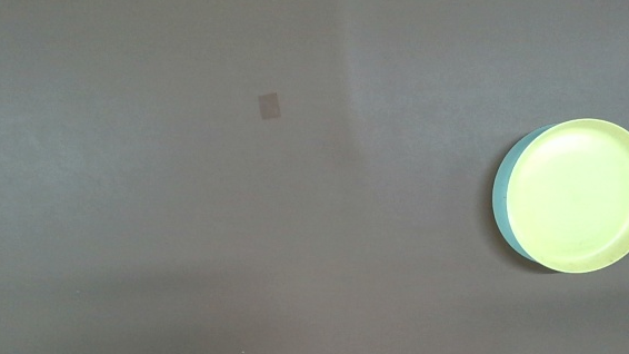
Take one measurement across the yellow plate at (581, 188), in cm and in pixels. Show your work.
Real size ~ 18.5 cm
Edge pixels: (582, 119), (582, 272)
Size in pixels = 272 - 119 = 153 px
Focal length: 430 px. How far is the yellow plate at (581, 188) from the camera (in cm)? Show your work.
Depth = focal length * real size / size in pixels = 430 * 18.5 / 153 = 52.0 cm
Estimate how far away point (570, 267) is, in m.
0.532
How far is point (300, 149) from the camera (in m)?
0.535
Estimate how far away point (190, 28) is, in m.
0.515
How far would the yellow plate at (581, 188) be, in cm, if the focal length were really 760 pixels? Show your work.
Depth = focal length * real size / size in pixels = 760 * 18.5 / 153 = 91.9 cm
